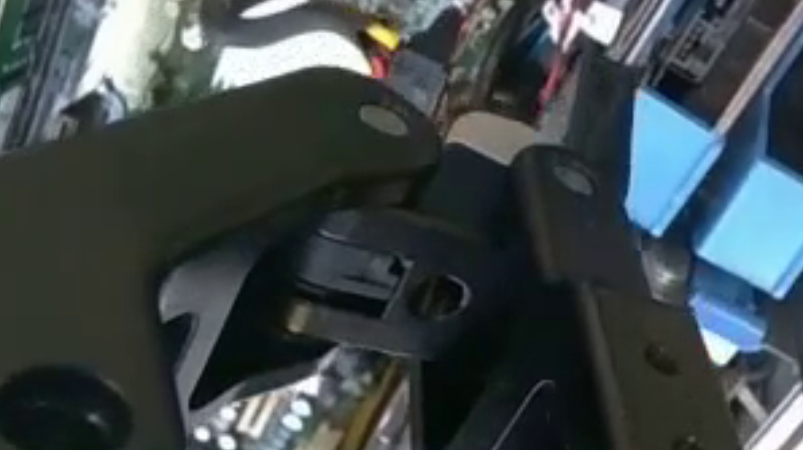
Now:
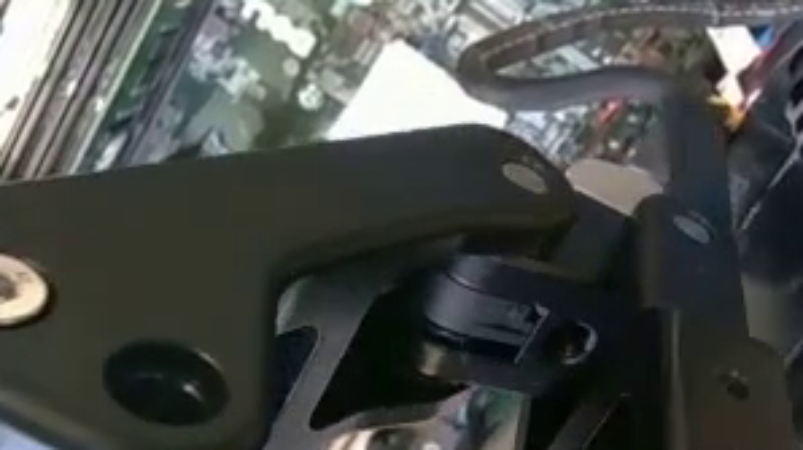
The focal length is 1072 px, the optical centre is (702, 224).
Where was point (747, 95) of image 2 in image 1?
[578, 11]
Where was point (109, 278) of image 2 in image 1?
on the gripper
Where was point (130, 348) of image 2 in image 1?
on the gripper
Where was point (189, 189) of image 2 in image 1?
on the gripper
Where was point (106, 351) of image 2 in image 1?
on the gripper
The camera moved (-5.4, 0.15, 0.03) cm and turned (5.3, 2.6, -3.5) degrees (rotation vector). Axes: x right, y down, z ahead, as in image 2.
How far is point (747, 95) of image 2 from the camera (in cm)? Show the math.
Same point in image 1: (578, 11)
Lens distortion: small
Without the rotation = (578, 11) rotated by (-5.3, -2.6, 3.5) degrees = (541, 103)
Parallax in x = 541 - 747 = -206 px
Pixels from centre = 541 - 702 = -161 px
Depth = (focal length × move right - pixels from centre × move ahead) / parallax = (1072 × (-5.4) - (-161) × 0.03) / (-206) = (-5788.8 - (-4.83)) / (-206) = -5783.97 / (-206) = 28.1 cm
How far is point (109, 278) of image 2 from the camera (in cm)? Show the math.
Same point in image 1: it moves with the camera, so can't triangulate
Depth ≈ 7.4 cm
